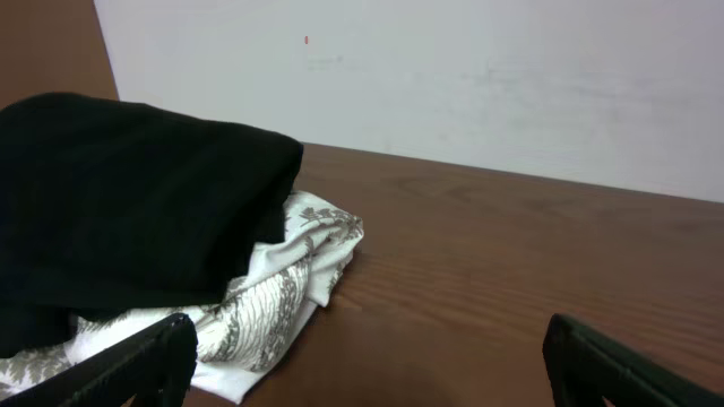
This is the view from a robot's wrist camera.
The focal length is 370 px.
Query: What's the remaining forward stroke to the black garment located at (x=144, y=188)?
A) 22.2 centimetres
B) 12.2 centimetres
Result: B)
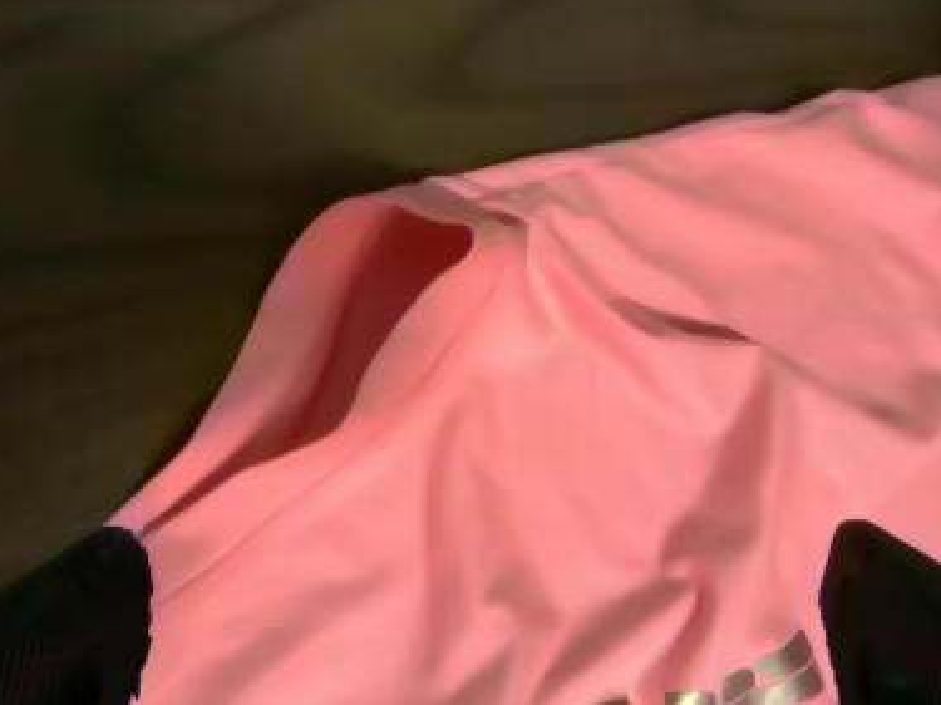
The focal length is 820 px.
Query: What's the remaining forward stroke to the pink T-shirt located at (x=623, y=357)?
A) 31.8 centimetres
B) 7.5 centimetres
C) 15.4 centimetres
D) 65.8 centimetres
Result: C)
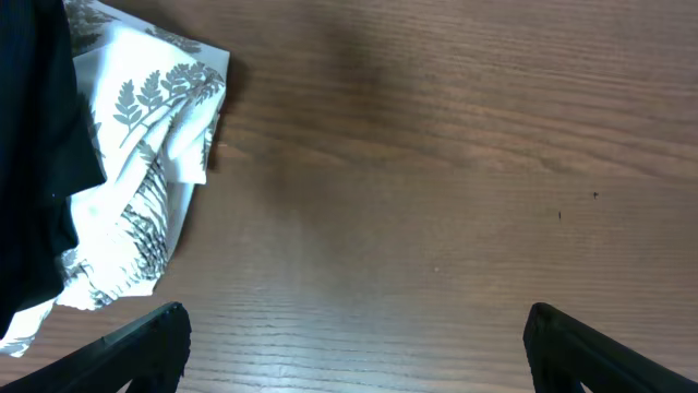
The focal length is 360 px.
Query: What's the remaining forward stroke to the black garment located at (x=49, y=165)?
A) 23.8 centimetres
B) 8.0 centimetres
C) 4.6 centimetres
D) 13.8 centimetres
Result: B)
